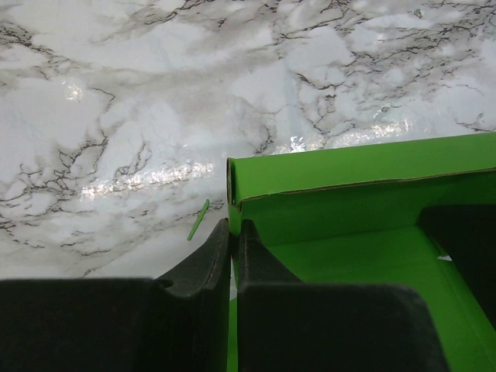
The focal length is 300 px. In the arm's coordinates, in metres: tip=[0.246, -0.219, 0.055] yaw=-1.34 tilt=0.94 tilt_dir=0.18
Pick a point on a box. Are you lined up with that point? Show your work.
Box: pixel (335, 212)
Going straight down, the gripper lands at: (235, 224)
Error right in the image ≈ 0.054 m
Error up in the image ≈ 0.007 m
Image right, in the arm's axes = (cos(yaw), sin(yaw)) = (cos(-1.34), sin(-1.34)) = (0.229, -0.973)
Image up, in the arm's axes = (-sin(yaw), cos(yaw)) = (0.973, 0.229)
Move = error right × image right + error up × image up = 0.054 × (0.229, -0.973) + 0.007 × (0.973, 0.229) = (0.019, -0.051) m
New position = tip + move = (0.246, -0.219) + (0.019, -0.051) = (0.265, -0.270) m
Distance to move = √(0.019² + (-0.051)²) = 0.054 m
Lined up (within 0.02 m)? 0.054 ≥ 0.02, so no
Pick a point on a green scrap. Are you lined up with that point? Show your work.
Green scrap: pixel (207, 201)
Going straight down, the gripper lands at: (235, 224)
Error right in the image ≈ -0.017 m
Error up in the image ≈ 0.013 m
Image right, in the arm's axes = (cos(yaw), sin(yaw)) = (cos(-1.34), sin(-1.34)) = (0.229, -0.973)
Image up, in the arm's axes = (-sin(yaw), cos(yaw)) = (0.973, 0.229)
Move = error right × image right + error up × image up = -0.017 × (0.229, -0.973) + 0.013 × (0.973, 0.229) = (0.009, 0.020) m
New position = tip + move = (0.246, -0.219) + (0.009, 0.020) = (0.255, -0.199) m
Distance to move = √(0.009² + 0.020²) = 0.022 m
Lined up (within 0.02 m)? 0.022 ≥ 0.02, so no
